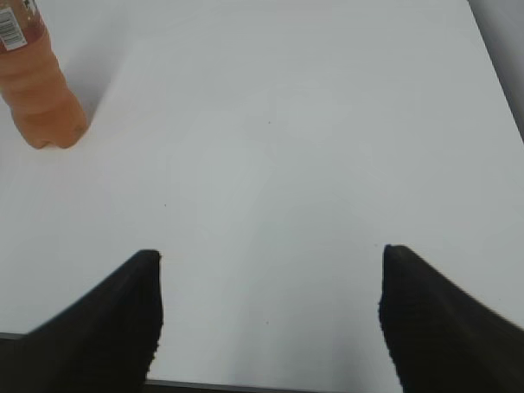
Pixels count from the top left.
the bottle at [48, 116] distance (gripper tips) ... 0.363 metres.
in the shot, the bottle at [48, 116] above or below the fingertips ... Above.
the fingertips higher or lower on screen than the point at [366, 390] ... Higher.
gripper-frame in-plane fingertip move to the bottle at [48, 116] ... 0.205 metres to the left and 0.028 metres down.
